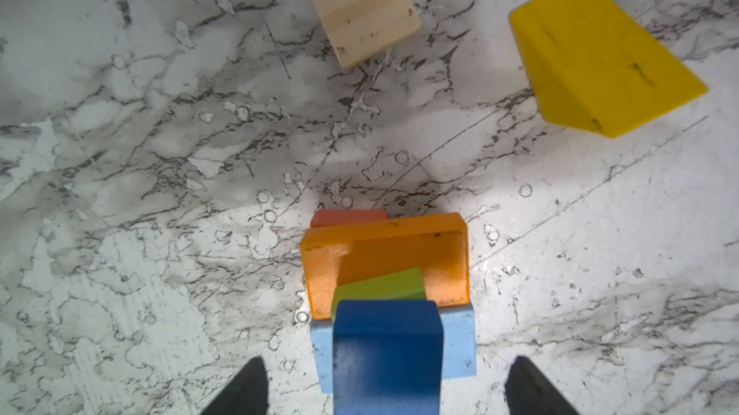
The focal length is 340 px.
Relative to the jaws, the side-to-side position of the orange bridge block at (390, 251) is 0.3 centimeters to the right.
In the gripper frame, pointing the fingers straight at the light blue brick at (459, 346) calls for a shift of 2.9 centimeters to the right and 2.0 centimeters down.
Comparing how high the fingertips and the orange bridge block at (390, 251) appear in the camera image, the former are lower.
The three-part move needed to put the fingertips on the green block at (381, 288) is 0.0 centimeters to the right, 0.9 centimeters up and 2.4 centimeters forward.
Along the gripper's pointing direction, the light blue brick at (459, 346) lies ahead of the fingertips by 2.7 centimeters.
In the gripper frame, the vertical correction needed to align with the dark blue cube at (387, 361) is 0.6 centimeters up.
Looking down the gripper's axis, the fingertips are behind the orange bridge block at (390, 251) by 3.4 centimeters.
